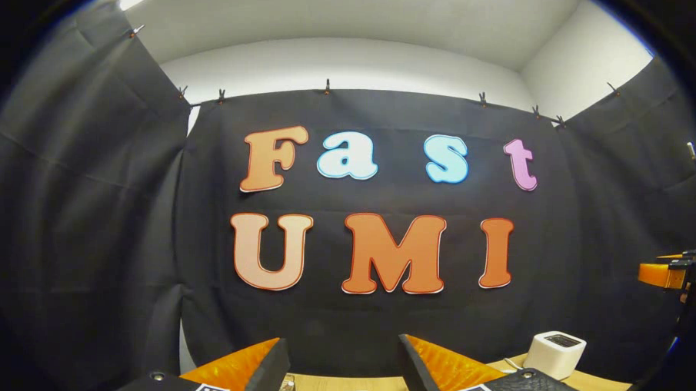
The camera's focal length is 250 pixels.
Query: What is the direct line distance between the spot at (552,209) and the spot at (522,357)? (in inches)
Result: 29.4 inches.
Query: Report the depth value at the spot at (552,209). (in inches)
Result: 32.6 inches.
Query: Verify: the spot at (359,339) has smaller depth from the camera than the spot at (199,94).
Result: Yes.
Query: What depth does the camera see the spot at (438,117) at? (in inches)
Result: 39.5 inches.
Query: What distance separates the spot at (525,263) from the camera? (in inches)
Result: 30.1 inches.
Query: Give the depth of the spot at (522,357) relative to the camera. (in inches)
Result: 22.8 inches.
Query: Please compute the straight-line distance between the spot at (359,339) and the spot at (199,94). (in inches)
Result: 65.9 inches.
